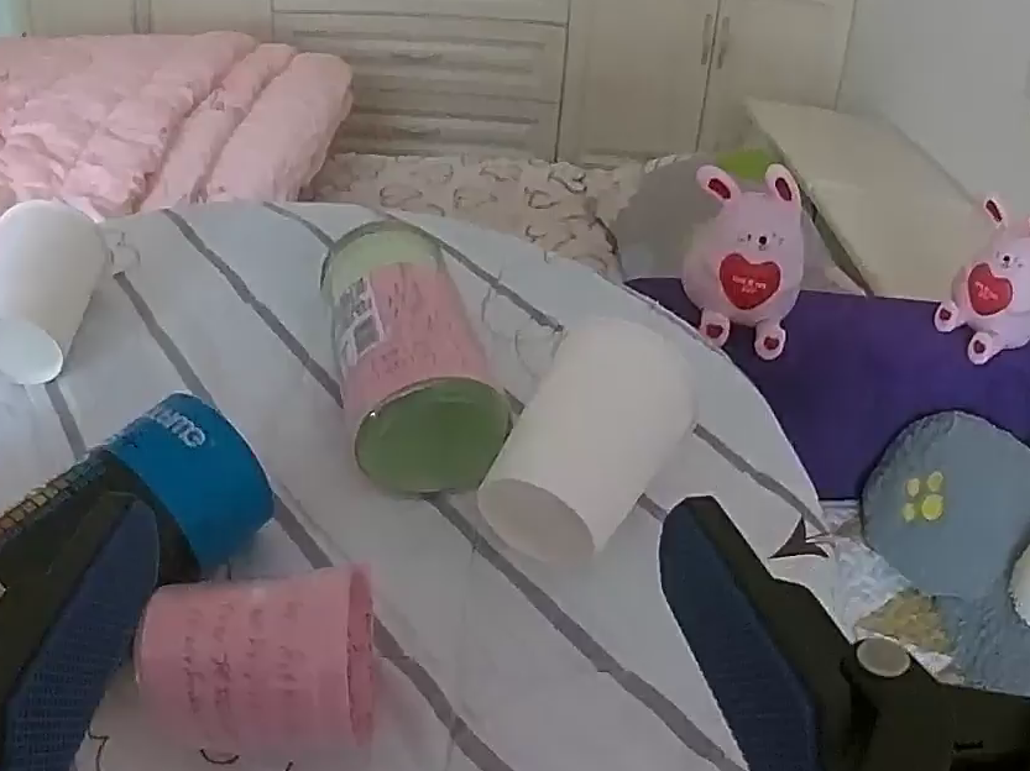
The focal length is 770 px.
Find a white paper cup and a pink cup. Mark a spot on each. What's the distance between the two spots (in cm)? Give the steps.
White paper cup: pixel (607, 417), depth ≈ 28.4 cm
Pink cup: pixel (271, 667), depth ≈ 19.8 cm
Difference in the image plane ≈ 13.1 cm
Depth difference = 28.4 - 19.8 = 8.6 cm
Total distance = √(difference in the image plane² + depth difference²) = √(13.1² + 8.6²) = 15.7 cm
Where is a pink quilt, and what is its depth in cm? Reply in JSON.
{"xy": [106, 126], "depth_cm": 112.6}
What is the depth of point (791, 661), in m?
0.072
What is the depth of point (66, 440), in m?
0.342
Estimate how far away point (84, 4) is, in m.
1.981
